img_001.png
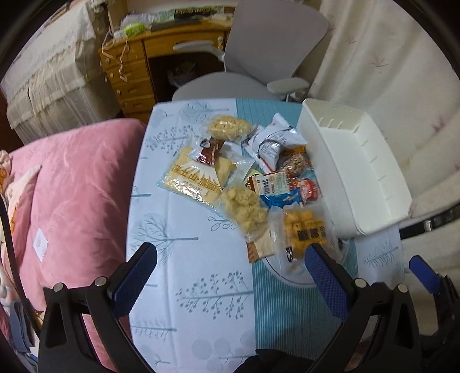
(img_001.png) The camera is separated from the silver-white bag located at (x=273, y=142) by 0.323 m.
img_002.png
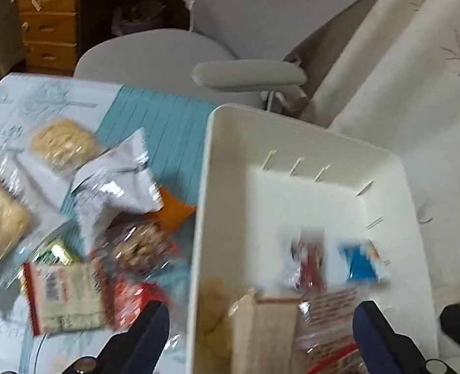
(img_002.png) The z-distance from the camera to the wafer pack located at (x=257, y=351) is 0.227 m.
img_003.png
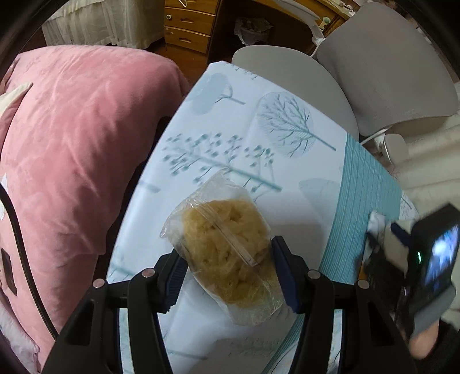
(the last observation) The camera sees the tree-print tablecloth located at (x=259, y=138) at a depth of 0.194 m.
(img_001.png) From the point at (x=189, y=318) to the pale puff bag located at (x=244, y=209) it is 0.208 m.
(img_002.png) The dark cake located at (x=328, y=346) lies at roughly 0.243 m from the camera.
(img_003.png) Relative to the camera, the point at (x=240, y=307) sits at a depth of 0.101 m.
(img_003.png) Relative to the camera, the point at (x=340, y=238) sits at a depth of 0.203 m.
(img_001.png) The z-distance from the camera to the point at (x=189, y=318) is 0.240 m.
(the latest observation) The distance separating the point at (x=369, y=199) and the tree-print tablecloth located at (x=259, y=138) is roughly 0.215 m.
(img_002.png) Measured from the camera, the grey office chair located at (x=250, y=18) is 0.680 m away.
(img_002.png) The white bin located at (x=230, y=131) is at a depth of 0.338 m.
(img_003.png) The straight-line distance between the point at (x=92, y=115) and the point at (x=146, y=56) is 0.199 m.
